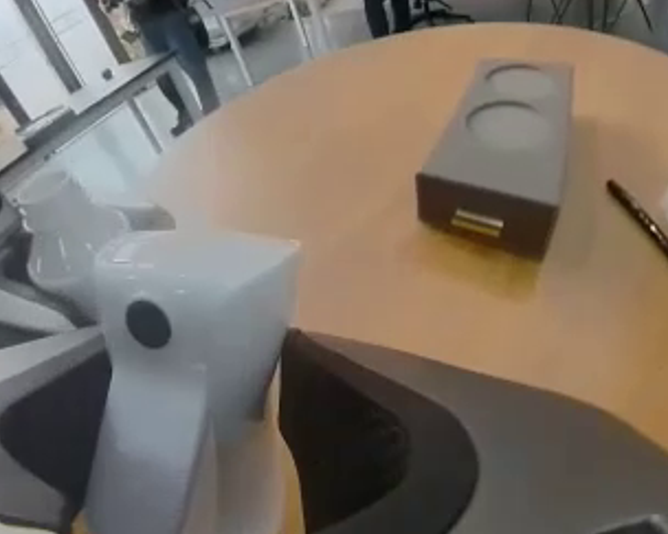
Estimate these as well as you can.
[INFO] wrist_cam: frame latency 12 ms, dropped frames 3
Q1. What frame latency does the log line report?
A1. 12 ms

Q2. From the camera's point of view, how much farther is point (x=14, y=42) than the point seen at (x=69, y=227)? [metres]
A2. 1.99 metres

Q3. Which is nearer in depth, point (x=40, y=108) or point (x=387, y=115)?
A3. point (x=387, y=115)

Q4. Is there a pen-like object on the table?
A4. Yes, there is.

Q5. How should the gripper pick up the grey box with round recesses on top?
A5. Grip it across its narrower width by the long sides and lift it straight up, keeping it level.

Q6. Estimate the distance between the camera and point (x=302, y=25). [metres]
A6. 3.18 metres

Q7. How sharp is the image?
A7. Somewhat soft and blurry.

